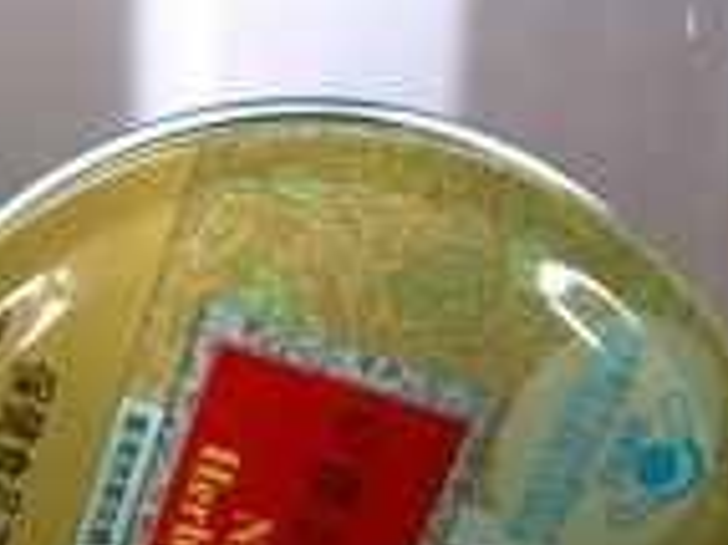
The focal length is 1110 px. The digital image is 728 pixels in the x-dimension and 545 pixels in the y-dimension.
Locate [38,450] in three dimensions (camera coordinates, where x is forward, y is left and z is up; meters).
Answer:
(0.065, 0.020, -0.011)

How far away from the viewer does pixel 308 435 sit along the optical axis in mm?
67

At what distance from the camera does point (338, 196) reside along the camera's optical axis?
2.57 inches

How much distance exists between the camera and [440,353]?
0.067 m

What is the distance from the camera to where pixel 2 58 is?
189 millimetres

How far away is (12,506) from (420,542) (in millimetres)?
25

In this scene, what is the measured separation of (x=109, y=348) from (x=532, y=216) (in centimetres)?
2.6

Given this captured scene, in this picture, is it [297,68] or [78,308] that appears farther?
[297,68]

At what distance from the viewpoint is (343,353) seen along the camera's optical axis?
6.6 cm

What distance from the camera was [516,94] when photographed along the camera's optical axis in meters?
0.203

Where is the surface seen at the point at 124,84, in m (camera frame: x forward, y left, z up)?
(0.193, 0.042, 0.033)

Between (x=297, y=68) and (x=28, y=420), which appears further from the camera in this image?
(x=297, y=68)

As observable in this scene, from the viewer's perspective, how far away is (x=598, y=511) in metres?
0.071

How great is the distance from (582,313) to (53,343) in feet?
0.103

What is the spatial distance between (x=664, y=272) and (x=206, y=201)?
0.091ft

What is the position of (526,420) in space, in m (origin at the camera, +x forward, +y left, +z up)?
(0.069, -0.010, -0.009)

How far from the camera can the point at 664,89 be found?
205mm

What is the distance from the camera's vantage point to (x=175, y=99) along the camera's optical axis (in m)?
0.194

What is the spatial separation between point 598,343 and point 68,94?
0.144 metres
